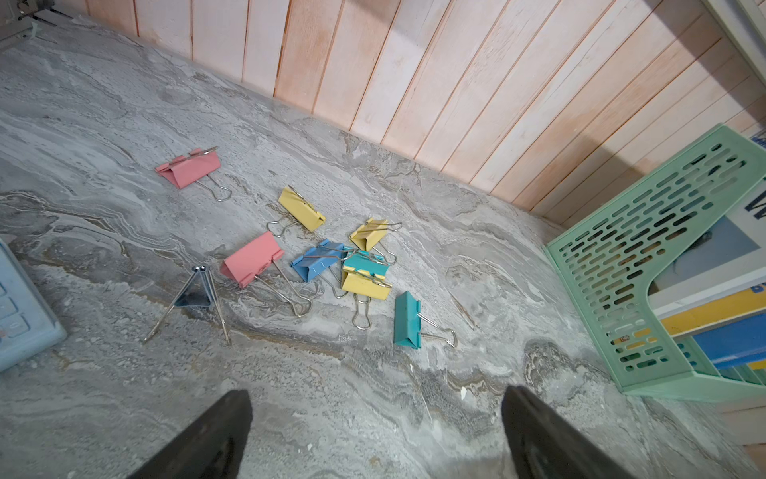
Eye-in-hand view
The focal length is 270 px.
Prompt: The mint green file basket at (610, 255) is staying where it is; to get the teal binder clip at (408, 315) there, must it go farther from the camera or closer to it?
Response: Farther

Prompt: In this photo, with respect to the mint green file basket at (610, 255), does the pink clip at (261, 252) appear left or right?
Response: Left

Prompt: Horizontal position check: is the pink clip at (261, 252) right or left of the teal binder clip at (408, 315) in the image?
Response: Left

